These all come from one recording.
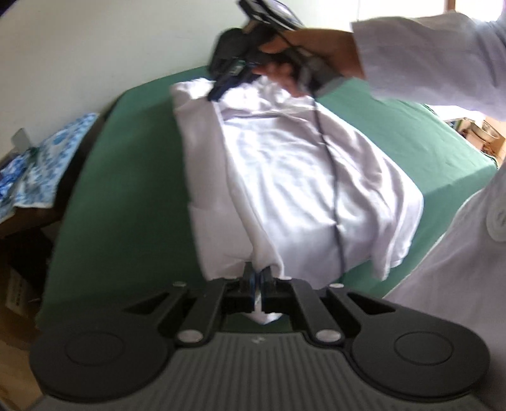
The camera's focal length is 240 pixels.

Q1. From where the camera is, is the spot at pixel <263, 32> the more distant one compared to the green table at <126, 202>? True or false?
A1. False.

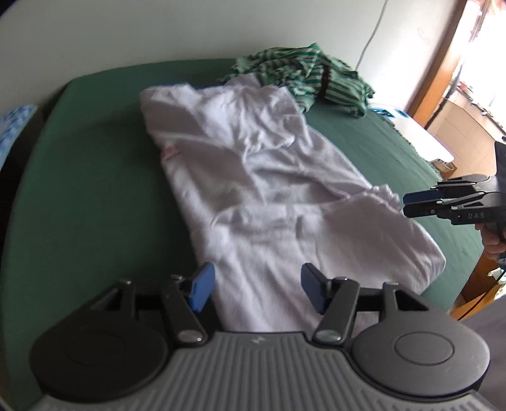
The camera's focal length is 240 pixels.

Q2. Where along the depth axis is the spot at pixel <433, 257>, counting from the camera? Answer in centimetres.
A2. Maybe 22 centimetres.

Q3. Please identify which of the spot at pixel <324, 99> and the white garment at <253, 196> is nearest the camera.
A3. The nearer one is the white garment at <253, 196>.

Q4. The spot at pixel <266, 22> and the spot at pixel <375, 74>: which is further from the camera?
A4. My answer is the spot at pixel <375, 74>.

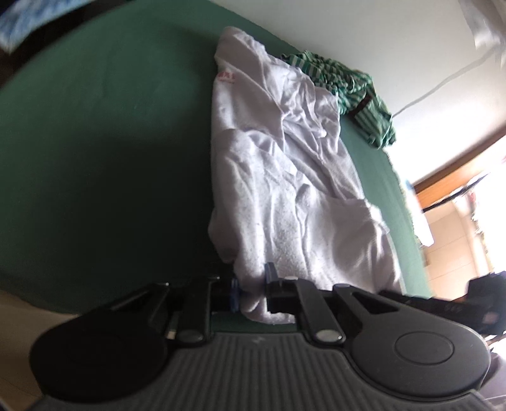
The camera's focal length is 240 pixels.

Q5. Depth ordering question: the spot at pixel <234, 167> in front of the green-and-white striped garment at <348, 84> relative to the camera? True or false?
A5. True.

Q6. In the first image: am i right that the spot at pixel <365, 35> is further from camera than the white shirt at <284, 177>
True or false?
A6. False.

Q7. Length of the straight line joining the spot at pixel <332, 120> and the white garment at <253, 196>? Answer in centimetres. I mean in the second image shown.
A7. About 31 centimetres apart.

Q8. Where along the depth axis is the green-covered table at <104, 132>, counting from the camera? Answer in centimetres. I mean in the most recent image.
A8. 16 centimetres from the camera.

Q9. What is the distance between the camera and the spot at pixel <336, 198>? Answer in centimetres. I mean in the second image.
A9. It's roughly 28 centimetres from the lens.

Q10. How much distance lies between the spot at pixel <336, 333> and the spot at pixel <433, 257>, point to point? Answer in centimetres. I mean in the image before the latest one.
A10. roughly 25 centimetres

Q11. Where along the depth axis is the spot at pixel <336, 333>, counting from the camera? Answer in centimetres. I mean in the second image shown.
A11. Approximately 6 centimetres.

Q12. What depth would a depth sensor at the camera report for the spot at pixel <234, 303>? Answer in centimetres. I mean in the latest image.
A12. It's 9 centimetres away.

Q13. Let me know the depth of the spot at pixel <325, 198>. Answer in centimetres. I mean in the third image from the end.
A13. Looks like 26 centimetres.

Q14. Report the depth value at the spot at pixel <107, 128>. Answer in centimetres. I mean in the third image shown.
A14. The camera is 16 centimetres from the spot at pixel <107, 128>.

